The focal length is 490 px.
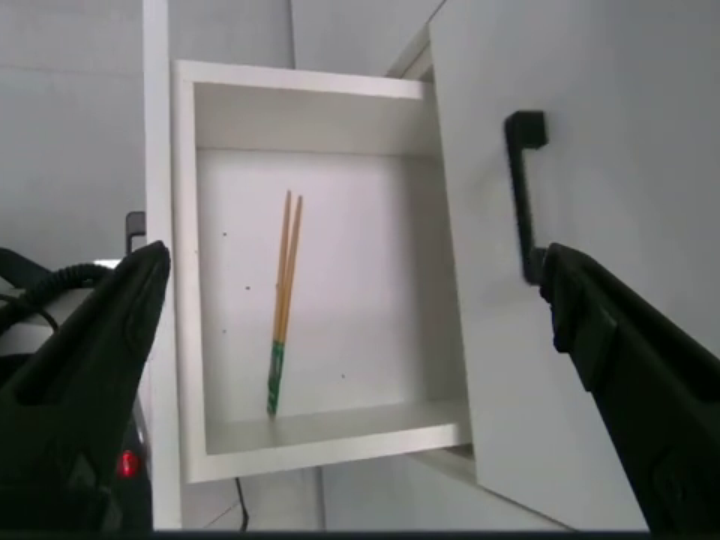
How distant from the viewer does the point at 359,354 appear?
1.707 feet

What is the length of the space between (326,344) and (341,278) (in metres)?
0.072

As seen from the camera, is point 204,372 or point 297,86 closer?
point 297,86

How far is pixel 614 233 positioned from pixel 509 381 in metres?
0.122

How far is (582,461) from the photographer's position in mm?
270

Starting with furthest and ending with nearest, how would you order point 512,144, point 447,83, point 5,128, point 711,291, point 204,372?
point 5,128 > point 204,372 > point 447,83 > point 512,144 > point 711,291

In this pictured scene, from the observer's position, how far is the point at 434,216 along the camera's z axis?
0.569m

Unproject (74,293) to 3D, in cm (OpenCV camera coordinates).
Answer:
(-35.4, 2.9, 57.9)

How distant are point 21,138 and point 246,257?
55.5 centimetres

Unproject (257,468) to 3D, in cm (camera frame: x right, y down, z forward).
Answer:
(-7.5, 14.4, 34.8)

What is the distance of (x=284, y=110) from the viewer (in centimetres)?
43.6

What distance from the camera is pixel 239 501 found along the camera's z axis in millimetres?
585

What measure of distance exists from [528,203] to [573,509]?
0.556 ft

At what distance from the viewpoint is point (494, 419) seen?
0.343 m

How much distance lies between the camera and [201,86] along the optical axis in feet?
1.262

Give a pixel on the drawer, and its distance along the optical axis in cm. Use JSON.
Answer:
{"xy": [314, 83], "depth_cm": 40.8}

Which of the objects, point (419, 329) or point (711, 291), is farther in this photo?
point (419, 329)

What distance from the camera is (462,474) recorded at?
0.394m
